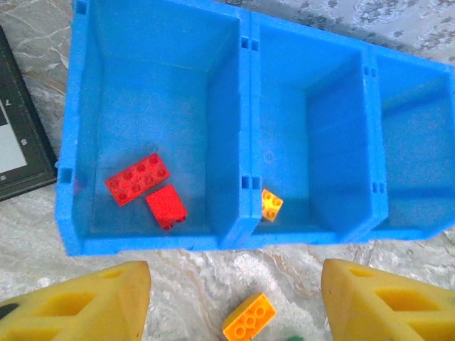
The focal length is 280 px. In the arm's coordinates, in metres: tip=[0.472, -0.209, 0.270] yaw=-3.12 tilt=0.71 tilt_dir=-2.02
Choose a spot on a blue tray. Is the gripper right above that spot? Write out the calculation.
Blue tray: at (153, 245)
Where the gripper would land: (161, 239)
Gap right in the picture ≈ -0.008 m
Gap up in the picture ≈ -0.005 m
Picture right, in the arm's axes = (cos(yaw), sin(yaw)) = (cos(-3.12), sin(-3.12)) = (-1.000, -0.022)
Picture up, in the arm's axes = (-sin(yaw), cos(yaw)) = (0.022, -1.000)
Move = gap right × picture right + gap up × picture up = -0.008 × (-1.000, -0.022) + (-0.005) × (0.022, -1.000) = (0.008, 0.005) m
Goal = tip + move = (0.472, -0.209) + (0.008, 0.005) = (0.480, -0.204) m
Distance to move = √(0.008² + 0.005²) = 0.009 m
Lined up (within 0.02 m)? 0.009 < 0.02, so yes
